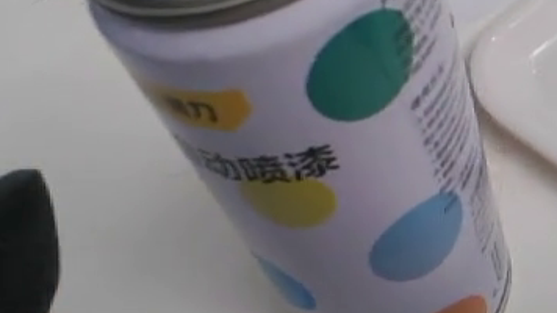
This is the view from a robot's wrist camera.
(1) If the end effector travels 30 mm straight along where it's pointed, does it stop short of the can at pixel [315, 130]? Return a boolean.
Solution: False
